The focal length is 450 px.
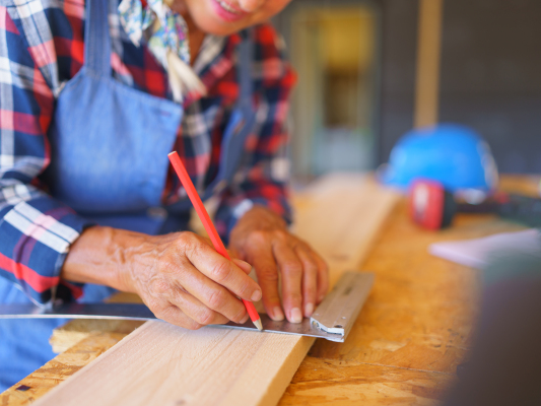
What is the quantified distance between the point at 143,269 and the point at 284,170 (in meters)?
0.76

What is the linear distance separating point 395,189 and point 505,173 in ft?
10.7

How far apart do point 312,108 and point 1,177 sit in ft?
19.6

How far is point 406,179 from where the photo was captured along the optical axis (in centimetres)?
178

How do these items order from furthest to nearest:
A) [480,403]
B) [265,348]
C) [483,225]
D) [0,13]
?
1. [483,225]
2. [0,13]
3. [265,348]
4. [480,403]

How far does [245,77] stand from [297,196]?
74cm

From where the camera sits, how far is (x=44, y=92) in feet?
2.34

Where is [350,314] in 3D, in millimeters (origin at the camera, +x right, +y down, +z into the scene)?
(107, 148, 594)

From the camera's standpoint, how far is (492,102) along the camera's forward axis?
4.36m

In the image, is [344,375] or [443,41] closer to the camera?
[344,375]

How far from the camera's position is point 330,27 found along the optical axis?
7.22 meters

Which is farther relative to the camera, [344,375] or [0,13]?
[0,13]

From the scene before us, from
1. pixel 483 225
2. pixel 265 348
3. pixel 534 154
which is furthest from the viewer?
pixel 534 154

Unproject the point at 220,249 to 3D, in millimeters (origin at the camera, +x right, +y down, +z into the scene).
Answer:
(-63, 59, 569)

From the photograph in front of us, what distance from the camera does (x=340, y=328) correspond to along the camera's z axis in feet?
1.80

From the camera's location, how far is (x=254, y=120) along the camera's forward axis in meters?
1.06

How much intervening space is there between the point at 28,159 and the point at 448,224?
0.97 meters

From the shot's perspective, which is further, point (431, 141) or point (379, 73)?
point (379, 73)

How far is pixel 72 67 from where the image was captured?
2.42ft

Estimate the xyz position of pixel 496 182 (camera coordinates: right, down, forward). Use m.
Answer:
(0.99, -0.09, 1.94)

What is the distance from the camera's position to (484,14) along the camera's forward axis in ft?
13.8

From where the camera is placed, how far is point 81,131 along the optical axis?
77cm

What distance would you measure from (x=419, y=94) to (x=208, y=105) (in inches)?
161
